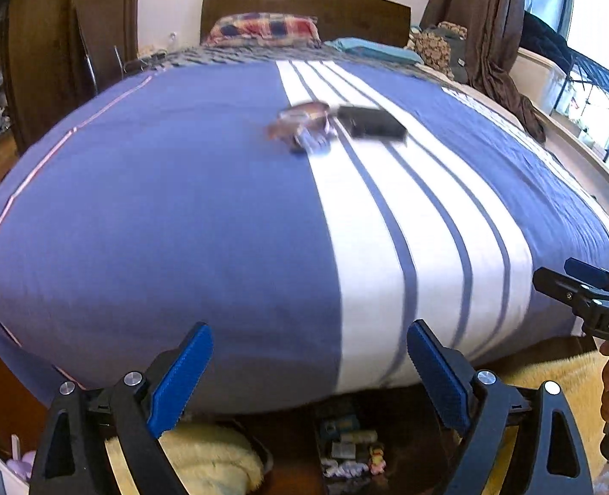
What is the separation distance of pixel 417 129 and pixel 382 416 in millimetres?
573

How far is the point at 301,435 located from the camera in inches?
18.03

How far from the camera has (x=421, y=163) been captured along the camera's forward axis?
257mm

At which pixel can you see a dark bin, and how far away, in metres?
[348, 452], 0.424 metres

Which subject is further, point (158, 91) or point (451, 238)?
point (158, 91)

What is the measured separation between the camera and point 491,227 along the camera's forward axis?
194mm

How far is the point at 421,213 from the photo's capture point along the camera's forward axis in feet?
0.64

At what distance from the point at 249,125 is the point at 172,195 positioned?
0.15m

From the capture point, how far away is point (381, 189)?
212 mm

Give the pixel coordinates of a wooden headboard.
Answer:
(306, 7)

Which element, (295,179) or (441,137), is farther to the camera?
(441,137)

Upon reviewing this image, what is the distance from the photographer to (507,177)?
0.27 m

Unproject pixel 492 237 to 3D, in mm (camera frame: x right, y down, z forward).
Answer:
(163, -9, 187)

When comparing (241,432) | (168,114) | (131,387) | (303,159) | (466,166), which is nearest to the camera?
(131,387)

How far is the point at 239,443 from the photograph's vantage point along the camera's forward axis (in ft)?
1.00

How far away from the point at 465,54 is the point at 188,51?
167.0cm

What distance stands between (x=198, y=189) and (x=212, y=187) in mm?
11

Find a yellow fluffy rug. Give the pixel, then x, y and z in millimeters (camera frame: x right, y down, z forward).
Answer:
(208,468), at (-120, 268, 221)

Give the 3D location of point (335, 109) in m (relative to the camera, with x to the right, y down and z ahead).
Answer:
(0.042, -0.190, 0.325)

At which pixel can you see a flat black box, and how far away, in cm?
(370,122), 27.9 cm

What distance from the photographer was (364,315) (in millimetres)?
160
